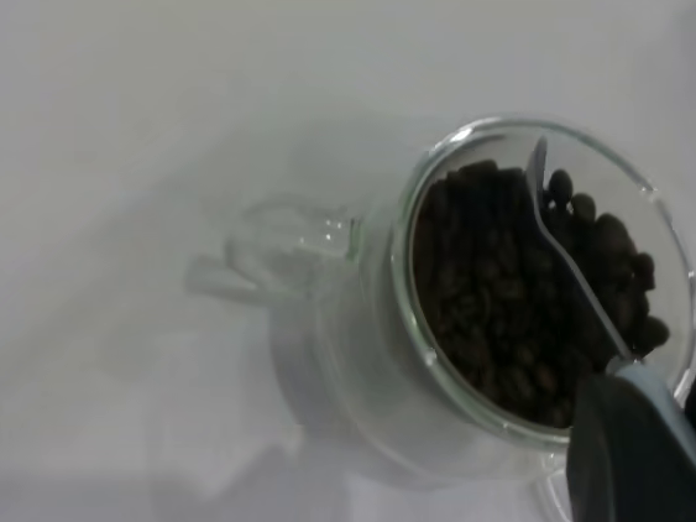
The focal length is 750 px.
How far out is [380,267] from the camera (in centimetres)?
26.7

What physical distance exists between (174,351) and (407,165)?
0.110 meters

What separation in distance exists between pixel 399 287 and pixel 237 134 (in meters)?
0.108

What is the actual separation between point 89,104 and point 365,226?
101mm

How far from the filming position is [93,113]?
25.4cm

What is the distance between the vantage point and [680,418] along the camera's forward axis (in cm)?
11.0

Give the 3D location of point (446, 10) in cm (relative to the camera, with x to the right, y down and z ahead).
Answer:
(4.1, -10.3, 31.2)

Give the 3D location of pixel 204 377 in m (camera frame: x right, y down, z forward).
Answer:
(-0.045, 0.037, 0.239)

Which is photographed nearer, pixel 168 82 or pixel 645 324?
pixel 645 324

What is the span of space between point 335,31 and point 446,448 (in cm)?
16.1

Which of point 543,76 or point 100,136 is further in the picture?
point 543,76

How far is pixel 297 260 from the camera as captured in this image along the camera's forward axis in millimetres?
259

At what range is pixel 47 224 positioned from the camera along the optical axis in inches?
9.38

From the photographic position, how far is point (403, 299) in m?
0.185

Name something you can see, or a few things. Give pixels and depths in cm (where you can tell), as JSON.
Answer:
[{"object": "glass cup", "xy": [362, 361]}, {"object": "spoon", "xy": [598, 311], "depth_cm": 20.3}, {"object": "beans", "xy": [492, 287], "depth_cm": 19.9}]

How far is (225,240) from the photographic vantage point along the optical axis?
0.254 metres

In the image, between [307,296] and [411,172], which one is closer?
[307,296]

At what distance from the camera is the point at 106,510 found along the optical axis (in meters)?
0.220
